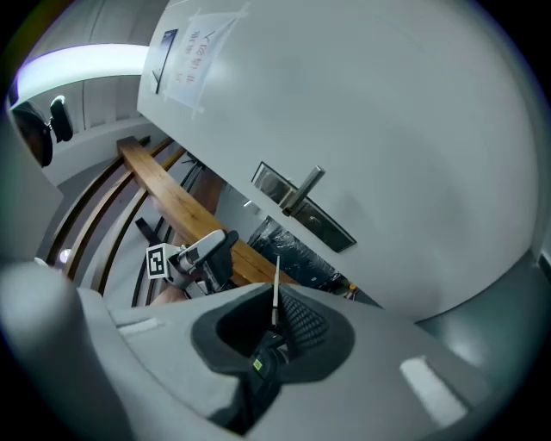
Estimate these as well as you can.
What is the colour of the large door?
White or pale grey.
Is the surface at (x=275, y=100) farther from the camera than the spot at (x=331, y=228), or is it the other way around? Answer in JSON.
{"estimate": "spot at (x=331, y=228)"}
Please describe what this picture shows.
A wide-angle view from a gripper shows a pale door with a metal lever handle, a wooden slatted structure, and another handheld device bearing a black-and-white square marker.
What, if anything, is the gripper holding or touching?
Nothing clearly visible.
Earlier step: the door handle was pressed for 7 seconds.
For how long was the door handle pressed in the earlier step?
The door handle was pressed for 7 seconds.
